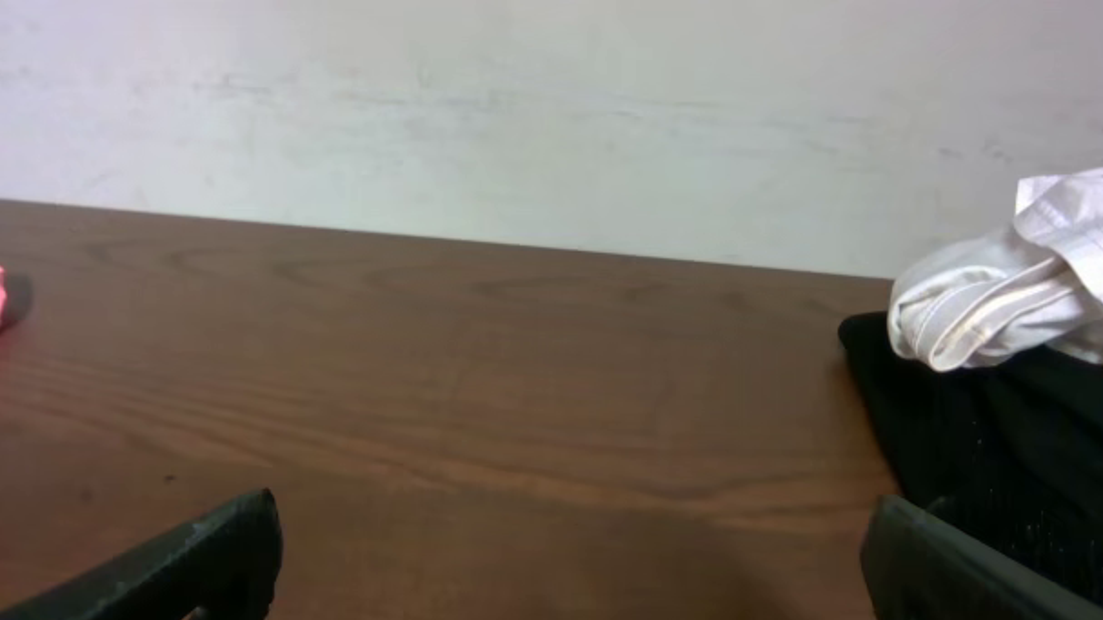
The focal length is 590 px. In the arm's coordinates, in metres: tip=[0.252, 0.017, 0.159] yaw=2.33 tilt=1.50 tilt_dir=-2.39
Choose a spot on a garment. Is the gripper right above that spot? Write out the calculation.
Garment: pixel (1047, 282)
Where the gripper would land: below the image
Offset right in the image ≈ 0.224 m
Offset up in the image ≈ 0.186 m
Image right, in the arm's axes = (cos(yaw), sin(yaw)) = (cos(2.33), sin(2.33)) = (-0.688, 0.725)
Image up, in the arm's axes = (-sin(yaw), cos(yaw)) = (-0.725, -0.688)
Move = offset right * image right + offset up * image up = 0.224 * (-0.688, 0.725) + 0.186 * (-0.725, -0.688) = (-0.289, 0.034) m
Target = tip + move = (0.252, 0.017) + (-0.289, 0.034) = (-0.037, 0.051) m
Distance to move = sqrt((-0.289)^2 + 0.034^2) = 0.291 m
Lined up (within 0.02 m)? 0.291 >= 0.02, so no
